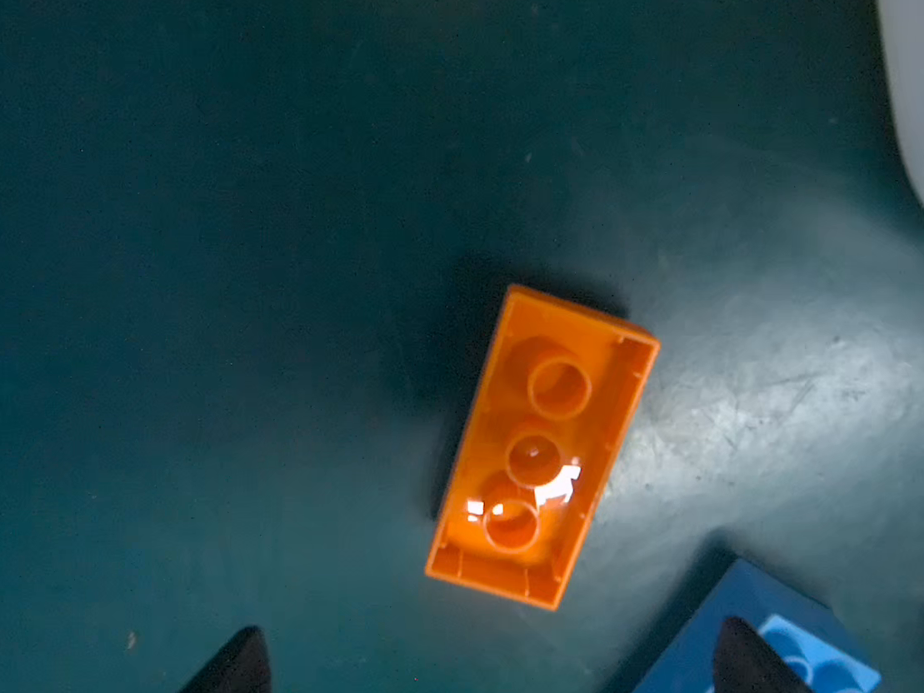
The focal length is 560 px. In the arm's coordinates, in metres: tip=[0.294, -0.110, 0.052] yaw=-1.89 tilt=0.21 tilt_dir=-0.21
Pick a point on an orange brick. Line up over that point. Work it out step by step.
Orange brick: pixel (542, 447)
Where the gripper would land: (488, 517)
Error right in the picture ≈ 0.012 m
Error up in the picture ≈ 0.015 m
Picture right, in the arm's axes = (cos(yaw), sin(yaw)) = (cos(-1.89), sin(-1.89)) = (-0.314, -0.949)
Picture up, in the arm's axes = (-sin(yaw), cos(yaw)) = (0.949, -0.314)
Move = error right · picture right + error up · picture up = 0.012 · (-0.314, -0.949) + 0.015 · (0.949, -0.314) = (0.010, -0.016) m
New position = tip + move = (0.294, -0.110) + (0.010, -0.016) = (0.304, -0.126) m
Distance to move = √(0.010² + (-0.016)²) = 0.019 m
Lined up before moving (within 0.02 m)? 0.019 < 0.02, so yes
